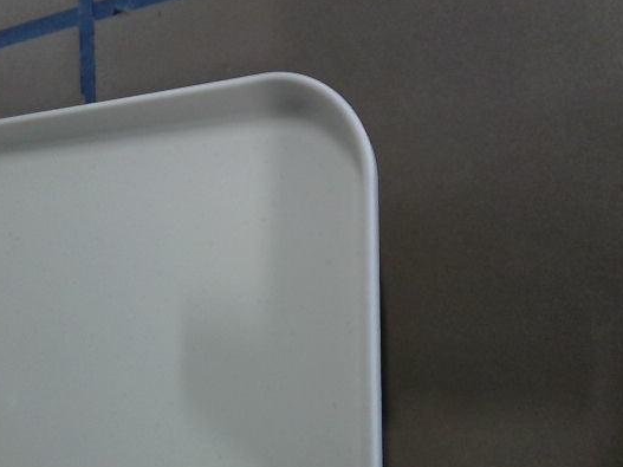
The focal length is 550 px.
In this picture, how far from the camera is the spot at (576, 45)? Give it in metres.
0.185 meters
Now find how far the spot at (513, 245) is from the spot at (576, 45). Give it in metres.
0.072 meters
depth from camera for the spot at (513, 245)
Give it in metres.
0.192 meters
Range to the spot at (208, 306)? Give it in metres.
0.204 meters
If I drew a straight line from the spot at (116, 445) to the spot at (23, 370), how long would it be? Give it in metres.
0.055 meters
Quick check: how far is the spot at (86, 292) from the spot at (208, 306)? Give it in metres.
0.057 meters
Can you tell how far the spot at (23, 370) is from the camera? Give it in metres.
0.234 meters
